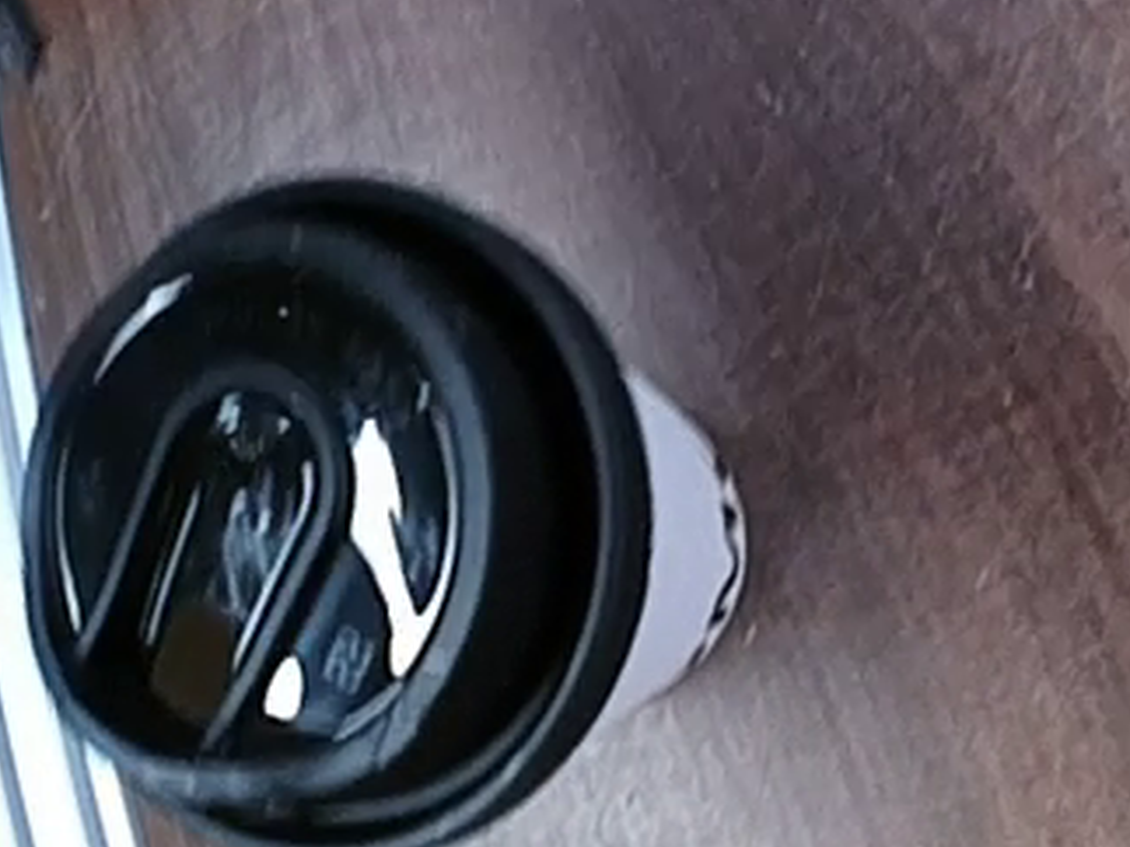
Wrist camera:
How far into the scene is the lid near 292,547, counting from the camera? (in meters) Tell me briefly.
In camera coordinates, the lid near 292,547 has a depth of 0.132 m.

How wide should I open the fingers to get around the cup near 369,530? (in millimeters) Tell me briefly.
The width across the cup near 369,530 works out to 76 mm.

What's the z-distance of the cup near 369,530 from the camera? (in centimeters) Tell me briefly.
Along the camera's viewing axis, the cup near 369,530 is 12.7 cm out.

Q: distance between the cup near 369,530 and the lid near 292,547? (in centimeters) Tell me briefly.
The real-world distance between the cup near 369,530 and the lid near 292,547 is approximately 1.0 cm.

